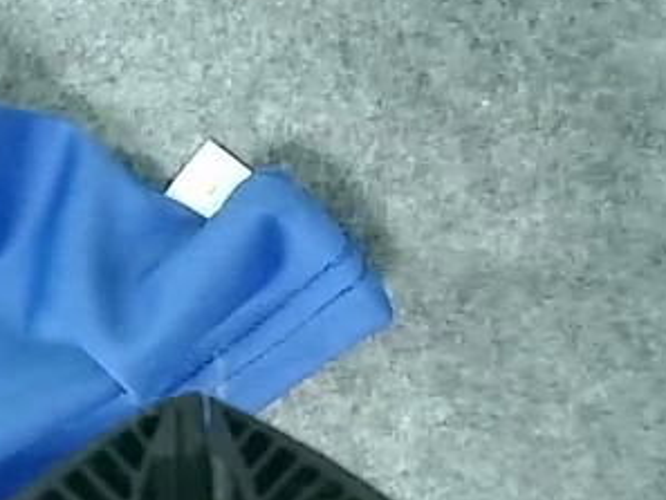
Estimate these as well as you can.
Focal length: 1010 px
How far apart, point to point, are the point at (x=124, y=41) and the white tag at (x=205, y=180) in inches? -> Approximately 1.4 in
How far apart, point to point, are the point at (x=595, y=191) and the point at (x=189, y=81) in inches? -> Approximately 3.8 in
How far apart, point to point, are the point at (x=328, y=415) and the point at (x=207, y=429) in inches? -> Approximately 4.6 in
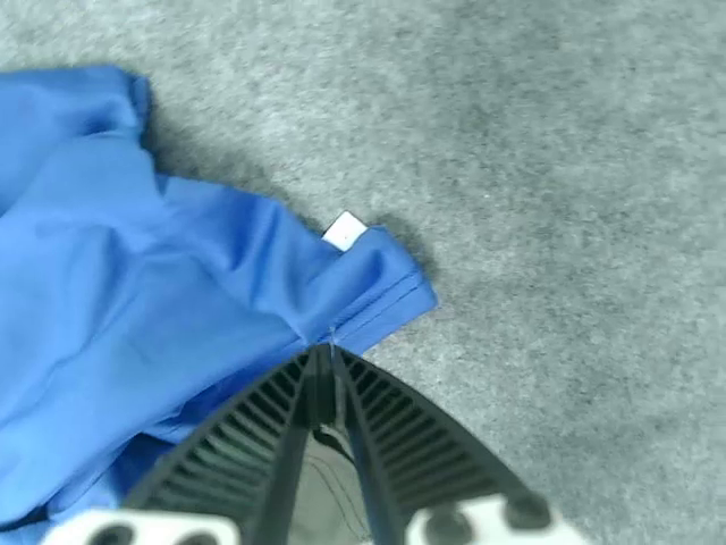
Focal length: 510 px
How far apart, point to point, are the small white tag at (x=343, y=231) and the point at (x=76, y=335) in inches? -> Approximately 4.6 in
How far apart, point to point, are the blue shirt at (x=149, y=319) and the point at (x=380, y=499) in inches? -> Approximately 6.0 in
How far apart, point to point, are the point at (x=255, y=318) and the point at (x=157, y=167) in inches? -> Approximately 3.3 in
